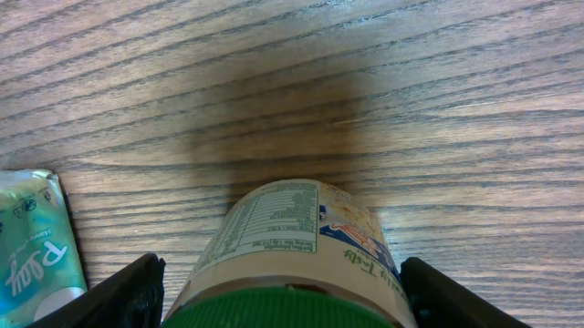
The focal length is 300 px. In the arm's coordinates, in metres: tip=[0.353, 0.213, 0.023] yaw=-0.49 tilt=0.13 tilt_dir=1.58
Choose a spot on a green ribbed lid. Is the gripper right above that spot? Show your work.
Green ribbed lid: pixel (270, 308)
Spot straight below the gripper: (293, 225)
Error right in the image: about -0.001 m
Error up in the image: about 0.021 m (measured parallel to the ground, though from here the point appears below the landing spot)
Image right, in the arm's axes = (cos(yaw), sin(yaw)) = (cos(-0.49), sin(-0.49)) = (0.882, -0.471)
Image up, in the arm's axes = (-sin(yaw), cos(yaw)) = (0.471, 0.882)
Move = error right * image right + error up * image up = -0.001 * (0.882, -0.471) + 0.021 * (0.471, 0.882) = (0.009, 0.019) m
Target = tip + move = (0.353, 0.213) + (0.009, 0.019) = (0.362, 0.232) m
Length of the move = sqrt(0.009^2 + 0.019^2) = 0.021 m
Lined up (within 0.02 m)? 0.021 >= 0.02, so no
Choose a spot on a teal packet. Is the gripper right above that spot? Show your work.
Teal packet: pixel (41, 273)
Spot straight below the gripper: (293, 225)
Error right in the image: about -0.099 m
Error up in the image: about -0.016 m
Image right, in the arm's axes = (cos(yaw), sin(yaw)) = (cos(-0.49), sin(-0.49)) = (0.882, -0.471)
Image up, in the arm's axes = (-sin(yaw), cos(yaw)) = (0.471, 0.882)
Move = error right * image right + error up * image up = -0.099 * (0.882, -0.471) + (-0.016) * (0.471, 0.882) = (-0.095, 0.033) m
Target = tip + move = (0.353, 0.213) + (-0.095, 0.033) = (0.258, 0.246) m
Length of the move = sqrt((-0.095)^2 + 0.033^2) = 0.101 m
Lined up (within 0.02 m)? 0.101 >= 0.02, so no
